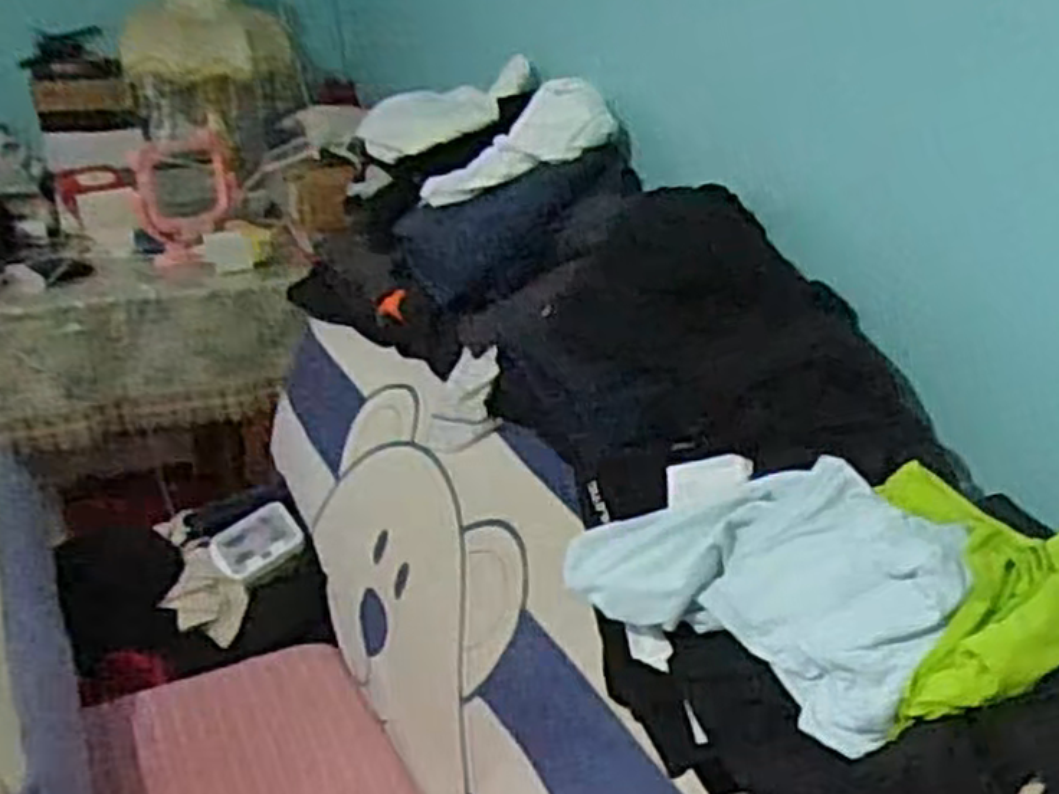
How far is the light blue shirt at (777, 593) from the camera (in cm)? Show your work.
Opposite edges: (566, 547), (895, 715)
True span ≈ 26.0 cm
Span in pixels = √((895 - 566)² + (715 - 547)²) = 369 px
Focal length ≈ 1100 px
Depth = focal length · true span / span in pixels = 1100 · 26.0 / 369 = 77.5 cm
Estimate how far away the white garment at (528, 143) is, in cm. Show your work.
Opposite edges: (419, 194), (607, 102)
True span ≈ 25.1 cm
Span in pixels = √((607 - 419)² + (194 - 102)²) = 209 px
Depth = focal length · true span / span in pixels = 1100 · 25.1 / 209 = 132.1 cm
